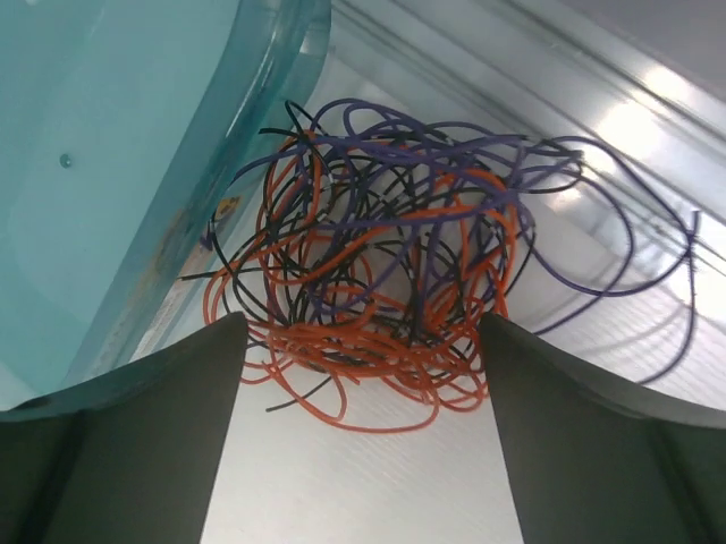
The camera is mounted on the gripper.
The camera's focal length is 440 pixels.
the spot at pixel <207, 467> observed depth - 11.6 cm
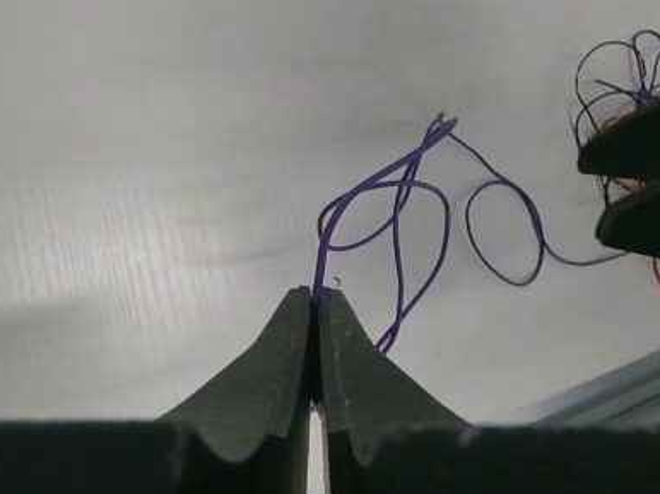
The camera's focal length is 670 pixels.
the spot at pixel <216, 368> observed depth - 29.5 cm
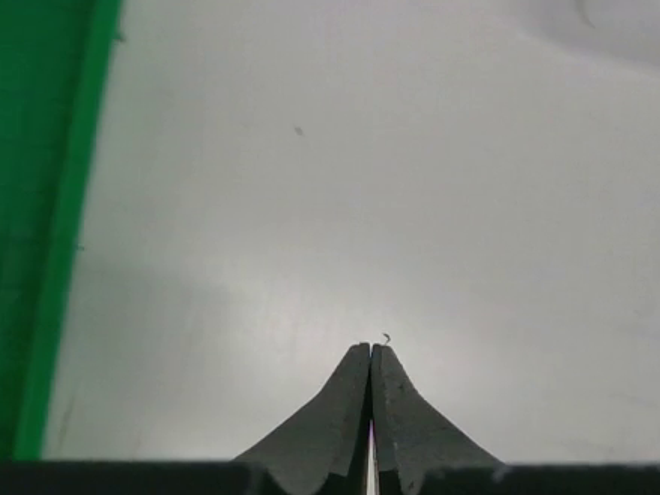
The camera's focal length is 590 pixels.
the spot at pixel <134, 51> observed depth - 37.2 cm
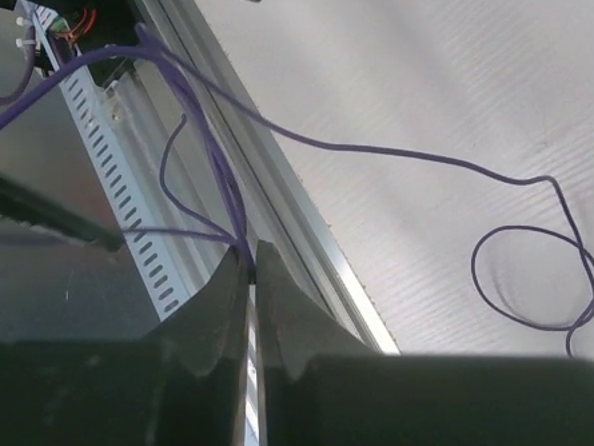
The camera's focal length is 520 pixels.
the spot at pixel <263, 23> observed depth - 36.8 cm
